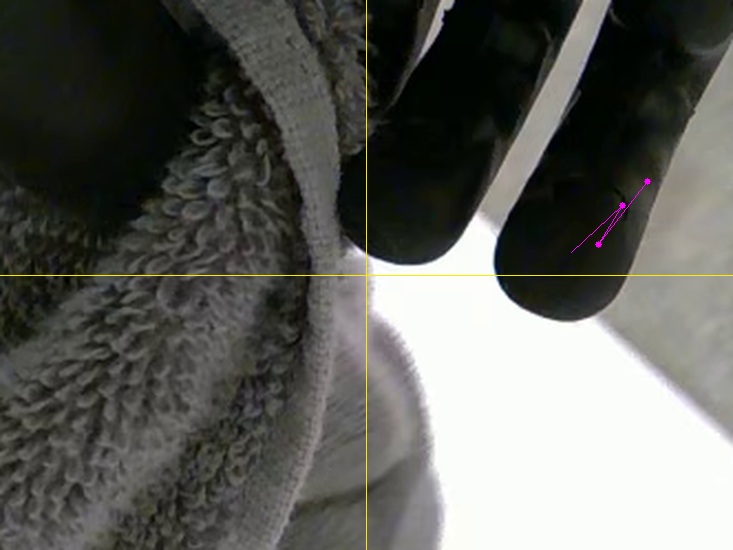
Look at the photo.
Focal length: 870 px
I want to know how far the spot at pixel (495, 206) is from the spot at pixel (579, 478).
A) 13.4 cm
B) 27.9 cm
B
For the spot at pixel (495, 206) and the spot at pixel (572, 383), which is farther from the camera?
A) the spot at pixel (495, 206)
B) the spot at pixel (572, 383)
A
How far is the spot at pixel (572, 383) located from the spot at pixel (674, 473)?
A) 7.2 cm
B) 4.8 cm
A
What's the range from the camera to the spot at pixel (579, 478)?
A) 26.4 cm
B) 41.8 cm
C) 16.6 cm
B
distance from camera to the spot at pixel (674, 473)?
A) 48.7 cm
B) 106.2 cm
A
